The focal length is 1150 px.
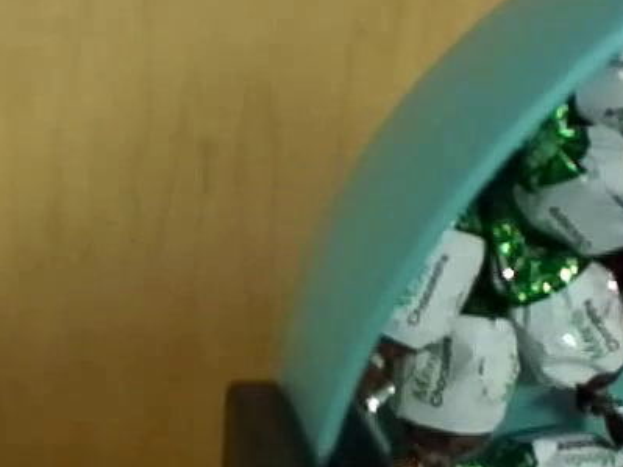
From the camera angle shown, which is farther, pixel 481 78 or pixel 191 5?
pixel 191 5

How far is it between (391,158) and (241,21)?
18.6 centimetres

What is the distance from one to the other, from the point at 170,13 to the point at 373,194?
7.41 inches

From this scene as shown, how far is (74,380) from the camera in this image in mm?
384

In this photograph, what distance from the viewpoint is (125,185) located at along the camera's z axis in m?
0.356

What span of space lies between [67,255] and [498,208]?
0.643ft

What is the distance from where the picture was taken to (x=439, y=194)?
0.140 metres

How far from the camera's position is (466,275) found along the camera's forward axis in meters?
0.192

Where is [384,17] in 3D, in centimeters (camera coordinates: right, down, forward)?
(2.0, -6.2, 35.1)

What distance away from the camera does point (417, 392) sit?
0.647 feet

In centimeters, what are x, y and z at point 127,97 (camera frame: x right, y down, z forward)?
(-5.5, -4.1, 34.4)

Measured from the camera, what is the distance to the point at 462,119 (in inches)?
5.96

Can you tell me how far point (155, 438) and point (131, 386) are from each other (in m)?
0.024

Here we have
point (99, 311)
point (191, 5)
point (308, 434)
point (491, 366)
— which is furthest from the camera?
point (99, 311)

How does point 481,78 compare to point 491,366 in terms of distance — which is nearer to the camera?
point 481,78

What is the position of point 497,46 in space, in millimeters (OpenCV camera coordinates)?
(23, -24, 162)

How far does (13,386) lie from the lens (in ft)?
1.248

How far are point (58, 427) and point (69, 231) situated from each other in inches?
3.03

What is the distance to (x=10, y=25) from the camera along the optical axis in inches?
12.82

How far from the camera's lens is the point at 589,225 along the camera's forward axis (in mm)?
198

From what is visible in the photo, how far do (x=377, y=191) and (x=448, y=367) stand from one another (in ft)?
0.155

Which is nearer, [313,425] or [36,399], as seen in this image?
[313,425]

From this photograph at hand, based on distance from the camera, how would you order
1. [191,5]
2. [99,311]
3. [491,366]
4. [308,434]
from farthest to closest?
1. [99,311]
2. [191,5]
3. [491,366]
4. [308,434]
